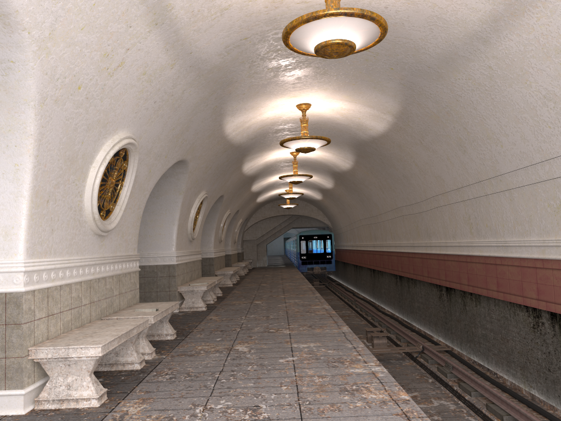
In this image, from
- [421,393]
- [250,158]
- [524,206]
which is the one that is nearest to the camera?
[524,206]

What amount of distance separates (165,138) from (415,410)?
16.4ft

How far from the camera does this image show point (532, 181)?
20.9ft

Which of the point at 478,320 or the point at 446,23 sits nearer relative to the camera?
the point at 446,23

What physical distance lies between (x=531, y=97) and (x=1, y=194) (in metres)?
5.51

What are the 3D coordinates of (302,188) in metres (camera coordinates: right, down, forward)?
(1.06, -1.03, 23.20)

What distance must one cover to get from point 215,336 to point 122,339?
255 cm

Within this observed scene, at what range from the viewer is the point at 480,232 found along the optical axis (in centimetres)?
830

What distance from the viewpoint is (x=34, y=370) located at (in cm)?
410

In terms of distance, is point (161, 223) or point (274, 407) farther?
point (161, 223)

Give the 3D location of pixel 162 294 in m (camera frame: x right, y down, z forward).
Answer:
(-2.41, 1.71, 9.92)

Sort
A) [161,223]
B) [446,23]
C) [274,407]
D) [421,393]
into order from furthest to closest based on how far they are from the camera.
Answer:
1. [161,223]
2. [421,393]
3. [446,23]
4. [274,407]

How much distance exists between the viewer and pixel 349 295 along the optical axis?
64.7ft

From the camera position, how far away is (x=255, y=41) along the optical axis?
6.19 metres

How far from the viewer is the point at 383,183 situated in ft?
43.4

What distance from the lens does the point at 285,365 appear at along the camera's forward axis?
202 inches

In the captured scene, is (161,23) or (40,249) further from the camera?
(161,23)

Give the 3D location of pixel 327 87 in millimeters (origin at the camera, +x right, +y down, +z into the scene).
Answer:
(819, -2150, 8491)

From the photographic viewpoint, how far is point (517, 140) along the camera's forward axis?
6295mm

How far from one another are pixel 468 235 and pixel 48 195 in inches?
280

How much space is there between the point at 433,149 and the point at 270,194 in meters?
15.8

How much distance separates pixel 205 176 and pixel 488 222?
19.4ft

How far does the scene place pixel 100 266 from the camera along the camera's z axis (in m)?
5.72
